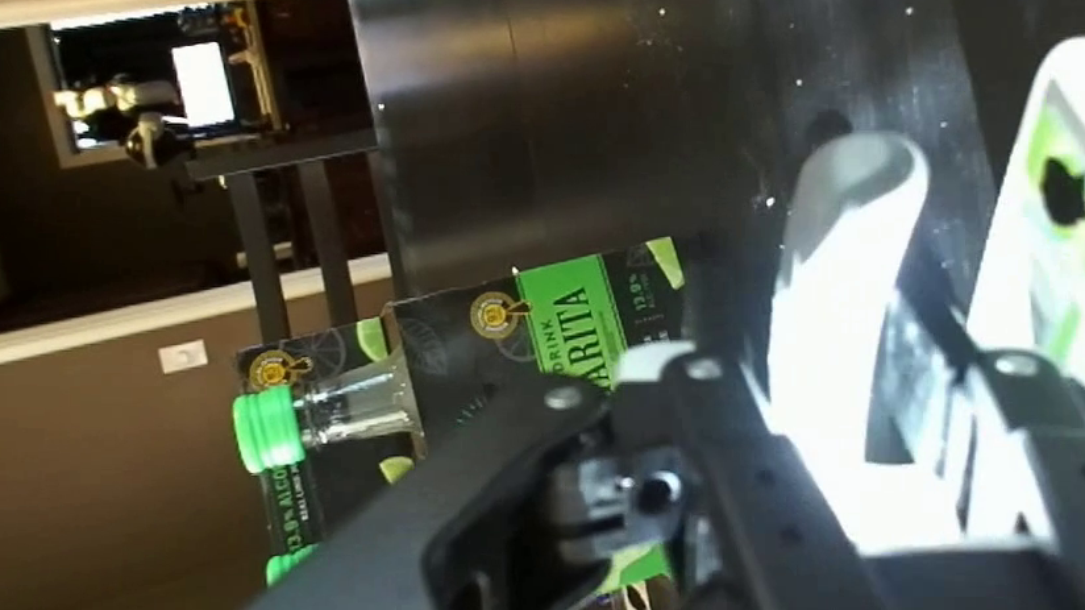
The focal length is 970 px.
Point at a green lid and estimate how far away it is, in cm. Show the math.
Position in the image: (262, 413)
Edges: (258, 393), (275, 466)
Size in pixels = √((275 - 258)² + (466 - 393)²) = 75 px
Physical size ≈ 2.4 cm
Distance = focal length × physical size / size in pixels = 970 × 2.4 / 75 = 31.0 cm
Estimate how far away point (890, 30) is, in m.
0.223
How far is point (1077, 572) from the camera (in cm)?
8.3
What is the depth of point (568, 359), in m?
0.323
